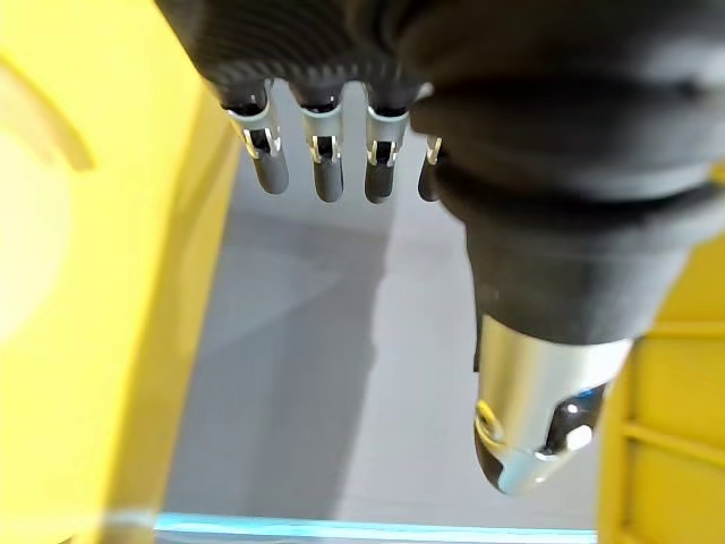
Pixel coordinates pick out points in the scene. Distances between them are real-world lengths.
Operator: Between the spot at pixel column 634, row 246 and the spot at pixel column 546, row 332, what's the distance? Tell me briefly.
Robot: Around 2.9cm, point to point.
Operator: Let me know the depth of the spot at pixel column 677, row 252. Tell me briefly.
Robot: Roughly 6.4cm from the viewpoint.
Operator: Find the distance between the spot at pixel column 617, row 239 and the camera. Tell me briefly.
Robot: Estimated at 6.1cm.
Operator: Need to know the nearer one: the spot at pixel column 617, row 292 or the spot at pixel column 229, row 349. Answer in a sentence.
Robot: It looks like the spot at pixel column 617, row 292 is nearer.
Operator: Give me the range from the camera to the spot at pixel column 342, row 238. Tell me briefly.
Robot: Looks like 77.7cm.
